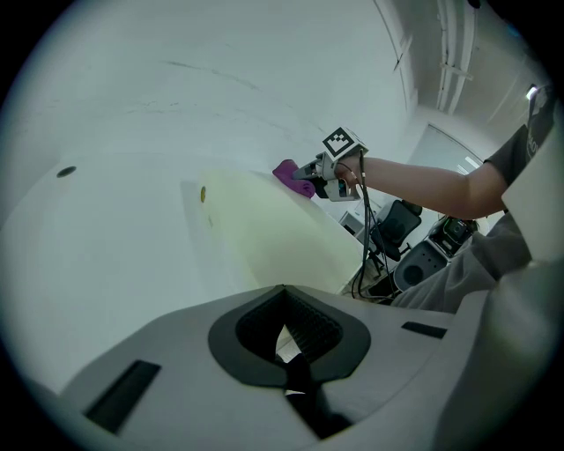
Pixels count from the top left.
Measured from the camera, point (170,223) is 19.5 centimeters away.
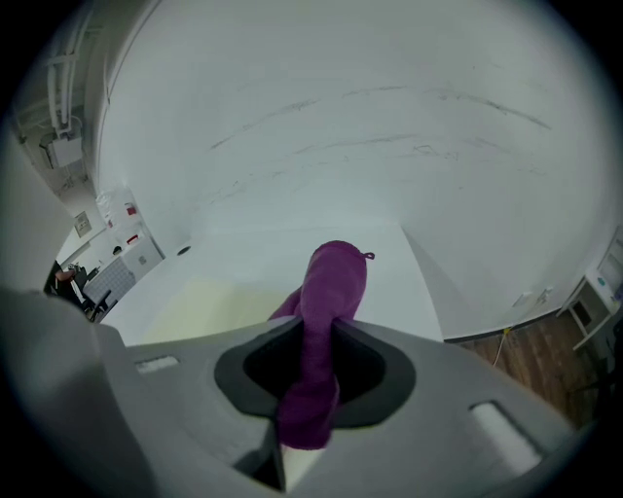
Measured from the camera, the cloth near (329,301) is 10.2 centimeters away.
